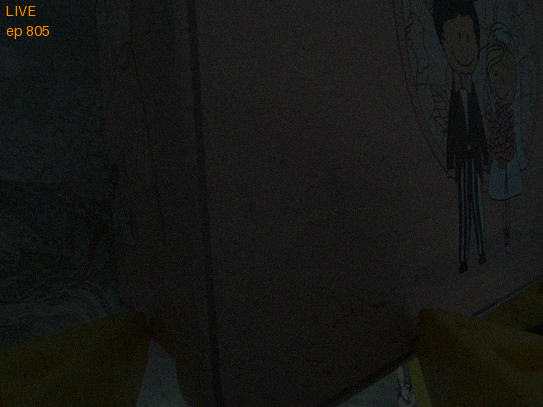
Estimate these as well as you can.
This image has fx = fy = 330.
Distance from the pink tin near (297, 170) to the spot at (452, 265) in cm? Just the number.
7.2

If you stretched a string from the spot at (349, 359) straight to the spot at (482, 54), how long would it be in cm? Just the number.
12.1

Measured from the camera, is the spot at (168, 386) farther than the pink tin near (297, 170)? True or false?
True

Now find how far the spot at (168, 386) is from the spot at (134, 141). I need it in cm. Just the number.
10.7

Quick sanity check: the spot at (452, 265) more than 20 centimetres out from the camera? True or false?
False

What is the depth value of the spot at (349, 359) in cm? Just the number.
8.3

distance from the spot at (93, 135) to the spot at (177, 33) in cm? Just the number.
7.9

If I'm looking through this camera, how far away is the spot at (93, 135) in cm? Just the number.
12.3

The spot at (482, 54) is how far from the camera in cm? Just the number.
12.6

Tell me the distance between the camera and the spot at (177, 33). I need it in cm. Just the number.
6.1

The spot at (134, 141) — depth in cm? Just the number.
8.7

